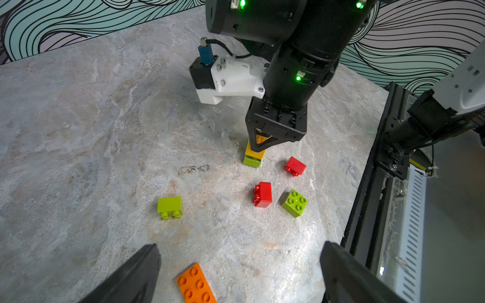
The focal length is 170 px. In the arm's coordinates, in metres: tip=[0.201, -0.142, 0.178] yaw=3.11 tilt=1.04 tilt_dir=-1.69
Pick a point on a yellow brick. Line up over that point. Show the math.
Yellow brick: pixel (254, 155)
Where the gripper would land: (220, 261)
Offset right in the image ≈ 0.052 m
Offset up in the image ≈ 0.157 m
Image right, in the arm's axes = (cos(yaw), sin(yaw)) = (cos(3.11), sin(3.11)) = (-1.000, 0.032)
Image up, in the arm's axes = (-sin(yaw), cos(yaw)) = (-0.032, -1.000)
Move = offset right × image right + offset up × image up = 0.052 × (-1.000, 0.032) + 0.157 × (-0.032, -1.000) = (-0.057, -0.155) m
New position = tip + move = (0.201, -0.142) + (-0.057, -0.155) = (0.144, -0.297) m
Length of the move = √((-0.057)² + (-0.155)²) = 0.165 m
Lined up already (within 0.02 m)? 0.165 ≥ 0.02, so no
